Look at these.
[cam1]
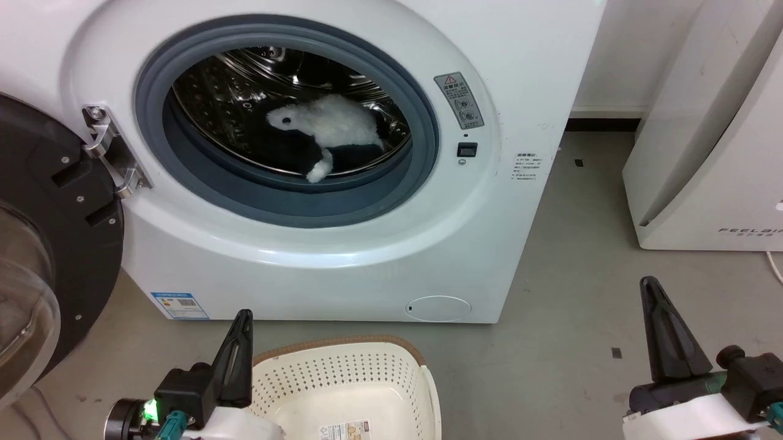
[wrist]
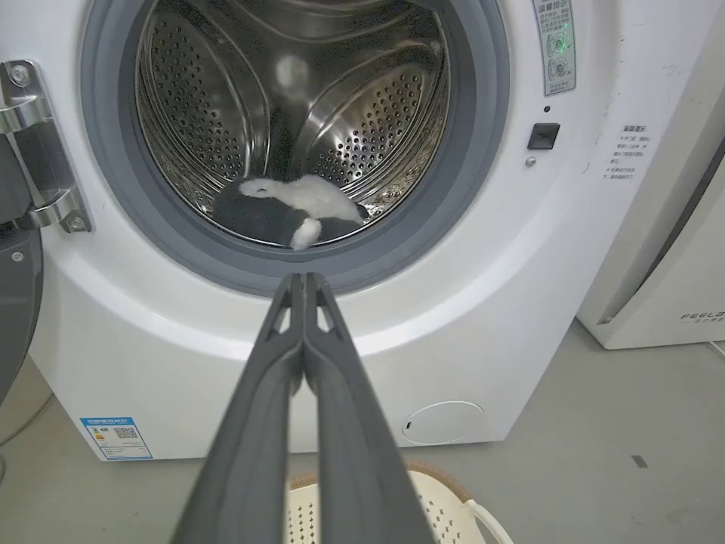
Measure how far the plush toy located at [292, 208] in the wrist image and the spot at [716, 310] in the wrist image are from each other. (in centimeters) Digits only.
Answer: 83.3
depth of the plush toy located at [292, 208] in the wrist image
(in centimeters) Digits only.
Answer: 47.2
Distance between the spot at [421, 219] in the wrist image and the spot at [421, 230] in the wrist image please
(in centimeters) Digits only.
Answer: 1.3
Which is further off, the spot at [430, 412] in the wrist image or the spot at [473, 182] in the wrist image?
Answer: spot at [430, 412] in the wrist image
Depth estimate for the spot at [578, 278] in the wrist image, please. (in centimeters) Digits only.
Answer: 41.1
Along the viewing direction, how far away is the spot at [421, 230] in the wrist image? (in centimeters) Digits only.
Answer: 36.8
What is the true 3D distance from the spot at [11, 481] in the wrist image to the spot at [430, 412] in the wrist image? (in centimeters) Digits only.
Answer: 63.4
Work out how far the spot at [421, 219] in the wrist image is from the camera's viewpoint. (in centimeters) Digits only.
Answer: 37.4
